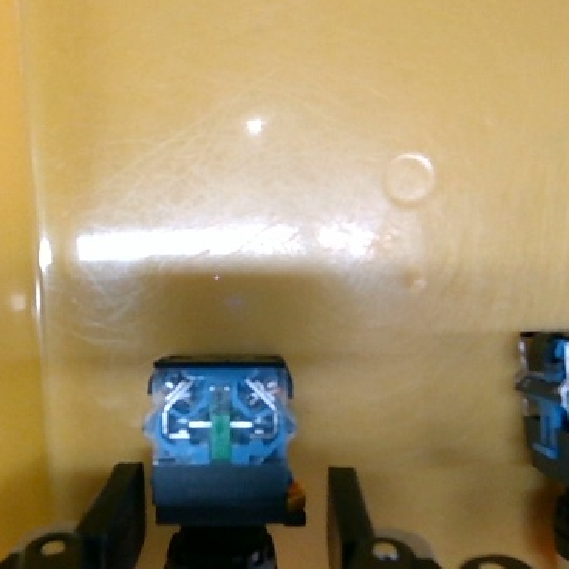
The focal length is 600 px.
Operator: how much to move the arm left or right and up or down so it lines up with the yellow-capped button at column 223, row 483
Robot: Roughly 0.2 centimetres to the left and 1.4 centimetres up.
